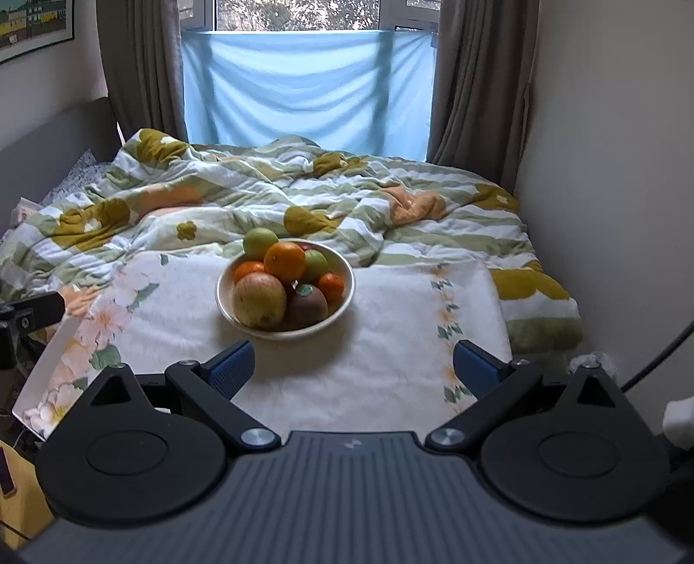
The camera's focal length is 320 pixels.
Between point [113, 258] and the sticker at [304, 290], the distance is 76cm.
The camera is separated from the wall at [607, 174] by 66cm.
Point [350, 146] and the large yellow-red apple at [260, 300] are 135cm apart.
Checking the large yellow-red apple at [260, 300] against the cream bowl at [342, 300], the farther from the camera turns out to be the cream bowl.
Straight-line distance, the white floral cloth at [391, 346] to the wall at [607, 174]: 79cm.
